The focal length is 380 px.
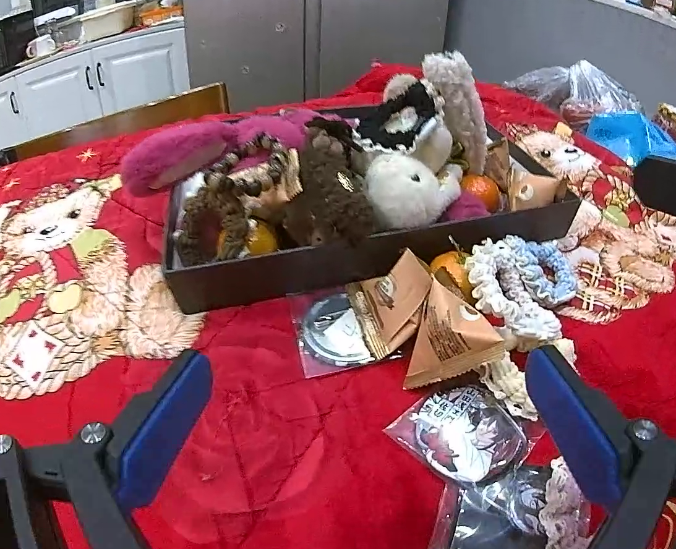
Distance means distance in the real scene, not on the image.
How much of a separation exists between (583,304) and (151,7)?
1.893 m

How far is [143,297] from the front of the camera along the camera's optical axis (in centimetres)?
23.6

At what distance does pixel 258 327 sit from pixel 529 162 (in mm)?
279

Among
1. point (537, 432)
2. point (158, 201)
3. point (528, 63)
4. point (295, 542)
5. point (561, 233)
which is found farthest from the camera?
point (528, 63)

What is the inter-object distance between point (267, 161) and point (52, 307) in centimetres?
19.7

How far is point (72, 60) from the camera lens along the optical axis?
1143mm

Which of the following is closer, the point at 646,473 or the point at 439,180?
the point at 646,473

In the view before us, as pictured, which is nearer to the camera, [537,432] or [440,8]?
[537,432]

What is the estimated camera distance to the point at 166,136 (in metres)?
0.238

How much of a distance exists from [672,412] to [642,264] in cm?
15.1

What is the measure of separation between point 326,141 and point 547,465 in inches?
8.95

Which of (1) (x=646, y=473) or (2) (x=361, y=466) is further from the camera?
(2) (x=361, y=466)

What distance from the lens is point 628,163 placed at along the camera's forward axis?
1.162ft

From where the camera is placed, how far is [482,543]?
12.9 cm

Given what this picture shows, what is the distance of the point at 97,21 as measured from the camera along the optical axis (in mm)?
1128

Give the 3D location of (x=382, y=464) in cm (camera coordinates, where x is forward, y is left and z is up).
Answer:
(16.5, -1.9, -9.1)

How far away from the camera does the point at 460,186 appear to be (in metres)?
0.250

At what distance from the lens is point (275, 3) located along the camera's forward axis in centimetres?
94.5

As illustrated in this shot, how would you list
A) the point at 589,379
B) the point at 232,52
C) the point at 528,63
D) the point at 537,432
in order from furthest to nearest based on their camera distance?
the point at 232,52 > the point at 528,63 > the point at 589,379 > the point at 537,432

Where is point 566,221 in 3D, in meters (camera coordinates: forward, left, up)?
(0.271, -0.188, 0.041)

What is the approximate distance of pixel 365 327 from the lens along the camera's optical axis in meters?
0.214

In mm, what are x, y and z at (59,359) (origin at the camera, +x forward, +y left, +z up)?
(195, 182, -59)

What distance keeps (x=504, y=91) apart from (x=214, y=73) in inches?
36.92
